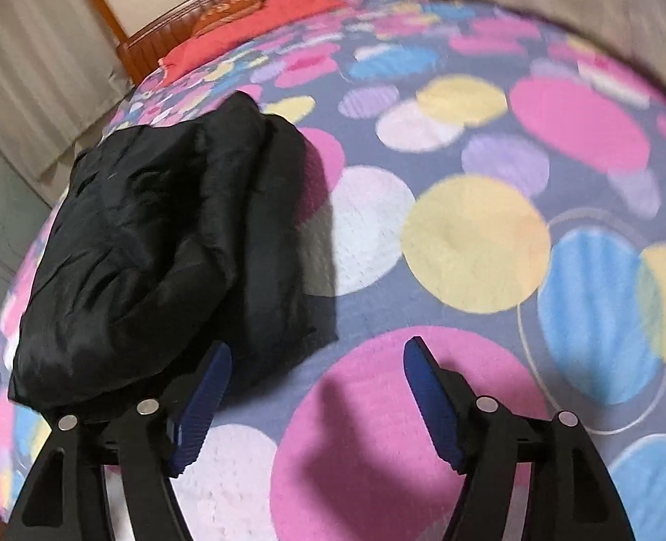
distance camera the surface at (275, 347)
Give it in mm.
151 mm
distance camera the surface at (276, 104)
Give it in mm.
397 mm
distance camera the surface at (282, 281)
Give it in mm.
161 mm
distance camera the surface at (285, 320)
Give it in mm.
153 mm
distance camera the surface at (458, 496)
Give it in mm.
101 mm
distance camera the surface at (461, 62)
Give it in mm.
313 mm
